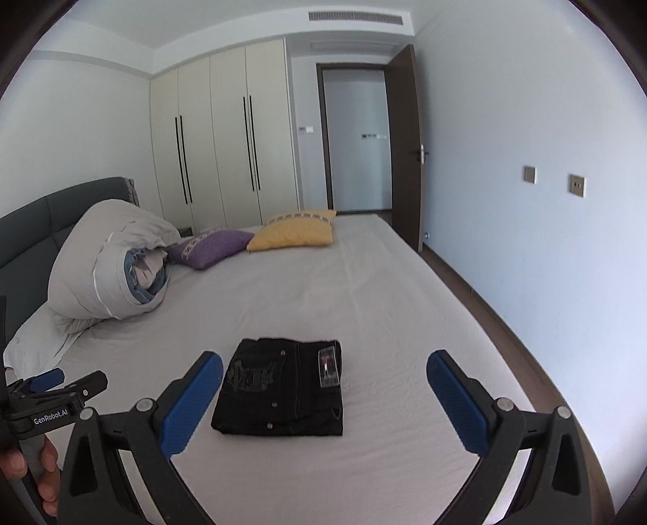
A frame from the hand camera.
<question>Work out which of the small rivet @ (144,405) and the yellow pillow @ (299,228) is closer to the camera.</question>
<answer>the small rivet</answer>
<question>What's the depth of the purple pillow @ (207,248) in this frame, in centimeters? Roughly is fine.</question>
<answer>101 cm</answer>
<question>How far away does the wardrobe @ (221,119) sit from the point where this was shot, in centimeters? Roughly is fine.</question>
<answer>179 cm</answer>
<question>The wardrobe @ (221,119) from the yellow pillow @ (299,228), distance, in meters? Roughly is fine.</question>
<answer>1.64 m</answer>
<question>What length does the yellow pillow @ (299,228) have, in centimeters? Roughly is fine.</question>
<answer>34 cm</answer>
